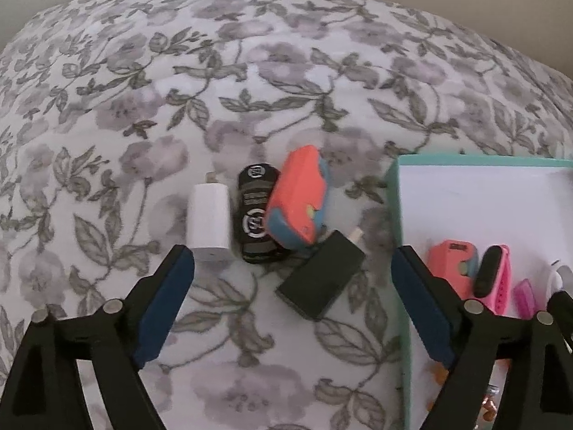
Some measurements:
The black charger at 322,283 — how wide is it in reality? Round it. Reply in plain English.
The black charger at 322,283: about 0.03 metres.
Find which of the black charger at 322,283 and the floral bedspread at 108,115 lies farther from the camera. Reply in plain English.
The floral bedspread.
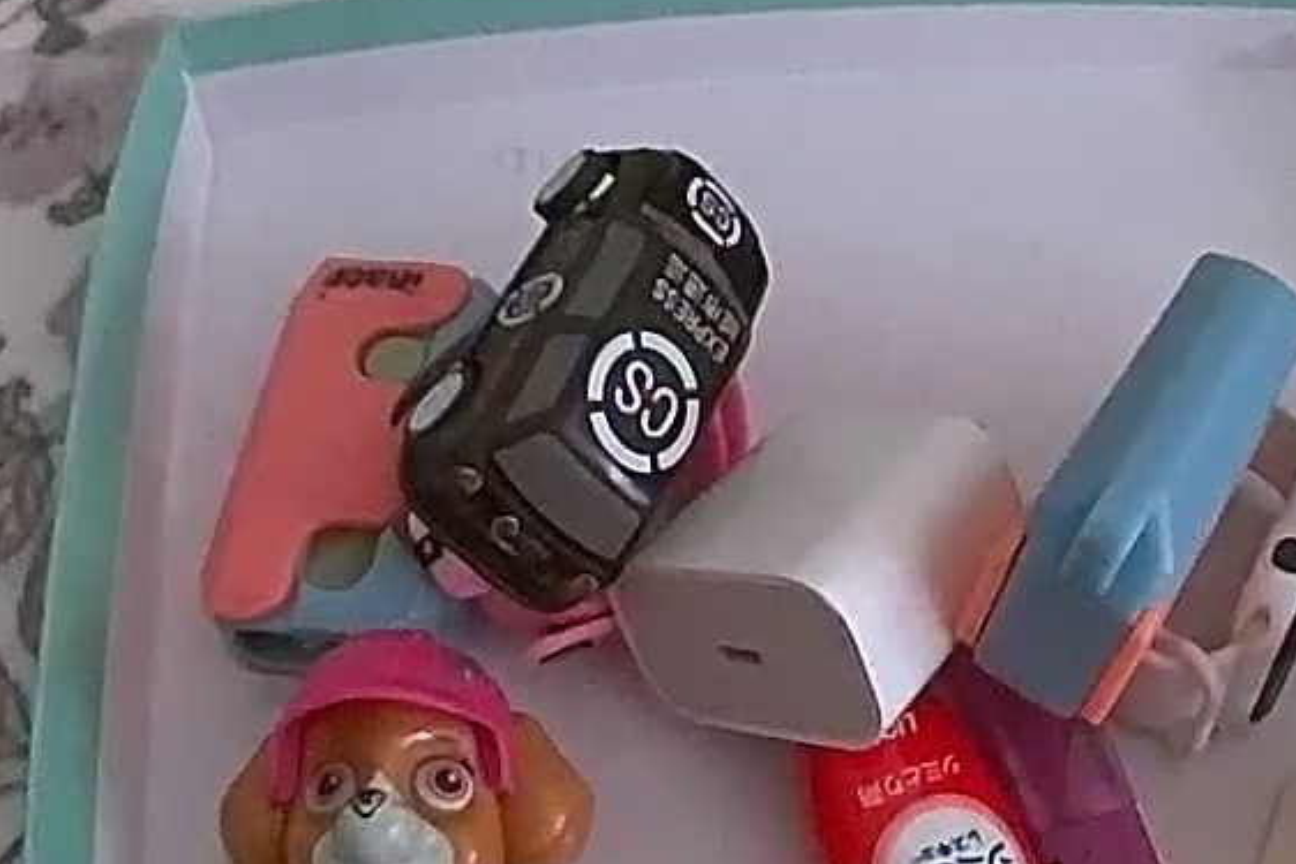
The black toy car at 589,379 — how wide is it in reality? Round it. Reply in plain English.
The black toy car at 589,379: about 0.03 metres.
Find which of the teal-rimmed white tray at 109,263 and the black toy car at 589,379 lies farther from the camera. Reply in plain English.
The teal-rimmed white tray.
